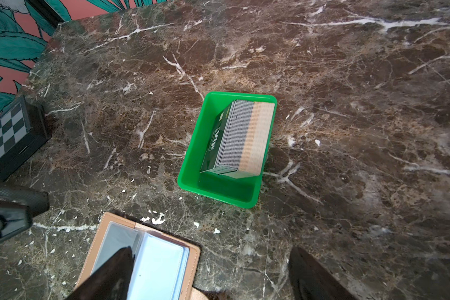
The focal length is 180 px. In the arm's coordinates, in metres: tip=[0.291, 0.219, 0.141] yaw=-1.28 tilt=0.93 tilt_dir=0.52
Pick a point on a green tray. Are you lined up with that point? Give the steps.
Green tray: at (238, 192)
Spot straight below the gripper: (239, 249)
Gap right in the picture ≈ 0.004 m
Gap up in the picture ≈ 0.061 m
Picture right, in the arm's axes = (cos(yaw), sin(yaw)) = (cos(-1.28), sin(-1.28)) = (0.287, -0.958)
Picture up, in the arm's axes = (-sin(yaw), cos(yaw)) = (0.958, 0.287)
Move = gap right * picture right + gap up * picture up = 0.004 * (0.287, -0.958) + 0.061 * (0.958, 0.287) = (0.060, 0.014) m
Goal = tip + move = (0.291, 0.219) + (0.060, 0.014) = (0.351, 0.233) m
Length of the move = sqrt(0.060^2 + 0.014^2) = 0.062 m
Lined up (within 0.02 m)? 0.062 >= 0.02, so no
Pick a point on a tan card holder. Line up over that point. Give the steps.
Tan card holder: at (110, 217)
Spot straight below the gripper: (239, 249)
Gap right in the picture ≈ -0.186 m
Gap up in the picture ≈ 0.039 m
Picture right, in the arm's axes = (cos(yaw), sin(yaw)) = (cos(-1.28), sin(-1.28)) = (0.287, -0.958)
Picture up, in the arm's axes = (-sin(yaw), cos(yaw)) = (0.958, 0.287)
Move = gap right * picture right + gap up * picture up = -0.186 * (0.287, -0.958) + 0.039 * (0.958, 0.287) = (-0.016, 0.189) m
Goal = tip + move = (0.291, 0.219) + (-0.016, 0.189) = (0.275, 0.408) m
Length of the move = sqrt((-0.016)^2 + 0.189^2) = 0.190 m
Lined up already (within 0.02 m)? 0.190 >= 0.02, so no
